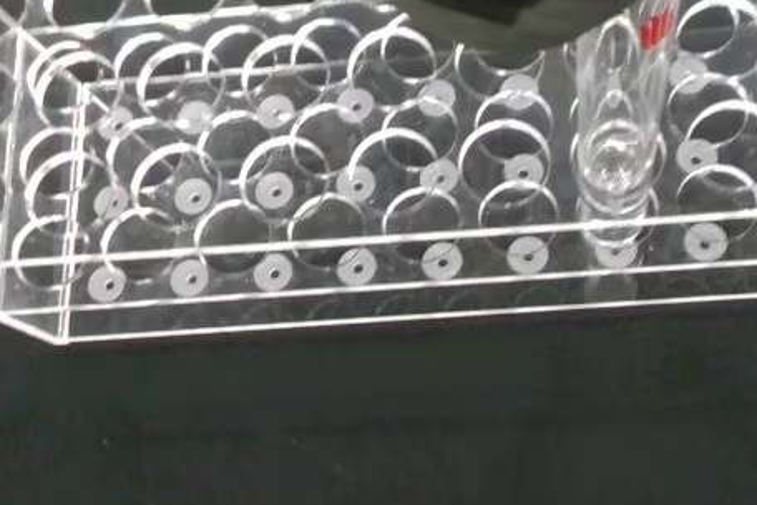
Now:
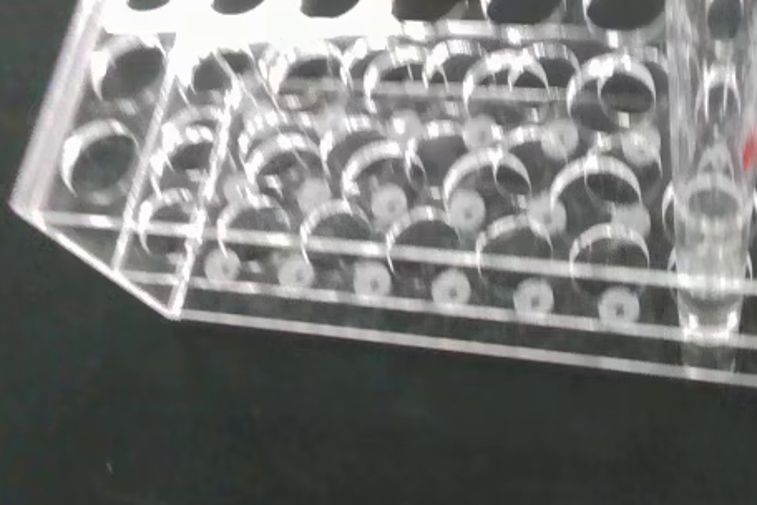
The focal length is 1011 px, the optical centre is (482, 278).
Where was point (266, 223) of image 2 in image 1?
[156, 235]
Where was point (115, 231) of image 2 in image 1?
out of view
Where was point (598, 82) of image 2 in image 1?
hidden
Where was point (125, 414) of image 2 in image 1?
[13, 443]
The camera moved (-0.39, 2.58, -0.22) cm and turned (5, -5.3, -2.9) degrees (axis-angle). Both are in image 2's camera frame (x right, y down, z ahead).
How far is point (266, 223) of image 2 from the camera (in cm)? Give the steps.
In image 1: (156, 235)
Lens distortion: small
Corrected for the turn = (156, 235) rotated by (-5, 5.3, 2.9) degrees = (257, 310)
Disparity in y = 310 - 223 = 87 px
Pixels from centre = 310 - 278 = 32 px
Depth = (focal length × move down - pixels from centre × move ahead) / disparity = (1011 × 2.58 - 32 × (-0.22)) / 87 = (2608.38 - (-7.04)) / 87 = 2615.42 / 87 = 30.1 cm
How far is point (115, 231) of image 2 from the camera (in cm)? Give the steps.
In image 1: out of view, so can't triangulate
Estimated depth ≈ 26.4 cm
